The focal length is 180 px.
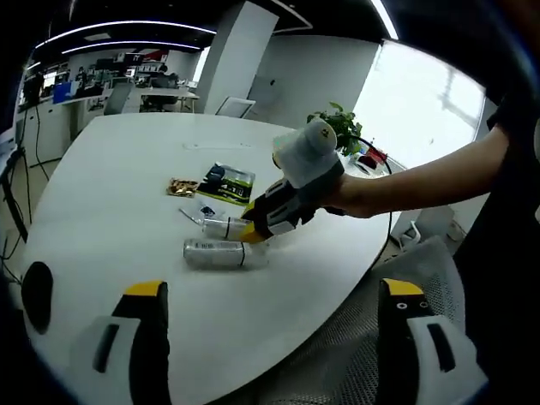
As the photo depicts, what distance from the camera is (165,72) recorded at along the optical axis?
9.384 feet

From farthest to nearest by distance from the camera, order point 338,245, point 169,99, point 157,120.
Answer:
point 169,99, point 157,120, point 338,245

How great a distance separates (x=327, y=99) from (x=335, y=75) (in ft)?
1.538

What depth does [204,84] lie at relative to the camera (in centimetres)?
242.0

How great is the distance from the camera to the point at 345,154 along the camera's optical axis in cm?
110.2

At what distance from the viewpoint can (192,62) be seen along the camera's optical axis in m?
4.596

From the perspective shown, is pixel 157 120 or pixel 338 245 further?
pixel 157 120

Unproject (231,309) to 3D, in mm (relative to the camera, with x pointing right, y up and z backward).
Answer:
(-48, -134, -195)

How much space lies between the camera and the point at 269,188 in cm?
29.3

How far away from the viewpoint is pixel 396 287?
0.083 m

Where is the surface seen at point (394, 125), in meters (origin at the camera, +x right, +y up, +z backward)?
(1.703, 1.058, -1.882)

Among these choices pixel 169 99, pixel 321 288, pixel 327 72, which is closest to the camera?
pixel 321 288

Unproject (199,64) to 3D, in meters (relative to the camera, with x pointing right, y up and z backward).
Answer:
(-2.490, 4.775, -4.575)

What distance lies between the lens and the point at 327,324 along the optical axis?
215 mm

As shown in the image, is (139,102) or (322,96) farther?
(322,96)

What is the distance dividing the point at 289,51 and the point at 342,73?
1.339 m

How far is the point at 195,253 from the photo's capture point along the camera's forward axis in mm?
214

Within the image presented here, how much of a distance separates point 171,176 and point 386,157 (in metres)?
1.778

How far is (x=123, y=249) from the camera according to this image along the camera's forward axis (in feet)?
0.635

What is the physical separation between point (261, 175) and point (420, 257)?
1.494 feet

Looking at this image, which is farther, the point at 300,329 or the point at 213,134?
the point at 213,134

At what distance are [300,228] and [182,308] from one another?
27.8cm

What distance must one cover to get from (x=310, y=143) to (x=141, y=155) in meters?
0.475
